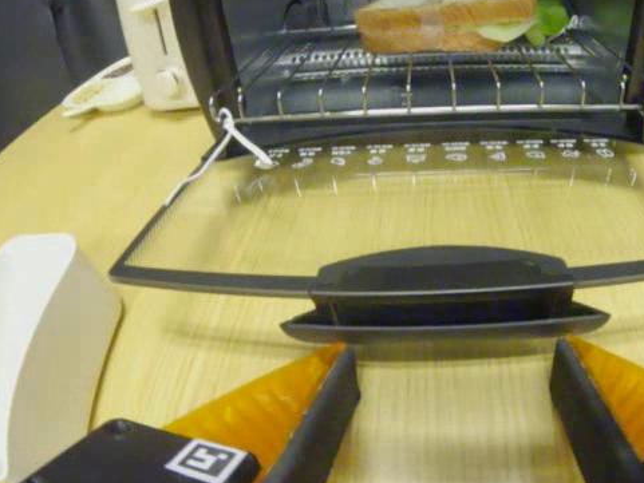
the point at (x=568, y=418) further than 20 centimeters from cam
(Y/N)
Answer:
N.
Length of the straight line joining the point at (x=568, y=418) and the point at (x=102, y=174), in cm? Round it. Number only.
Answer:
37
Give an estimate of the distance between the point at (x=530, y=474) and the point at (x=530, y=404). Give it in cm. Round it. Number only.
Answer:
3
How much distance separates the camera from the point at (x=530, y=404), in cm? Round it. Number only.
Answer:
13
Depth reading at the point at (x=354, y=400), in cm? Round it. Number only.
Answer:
14
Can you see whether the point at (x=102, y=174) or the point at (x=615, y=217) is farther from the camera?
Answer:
point at (x=102, y=174)
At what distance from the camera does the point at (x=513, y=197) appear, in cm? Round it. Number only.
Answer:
21
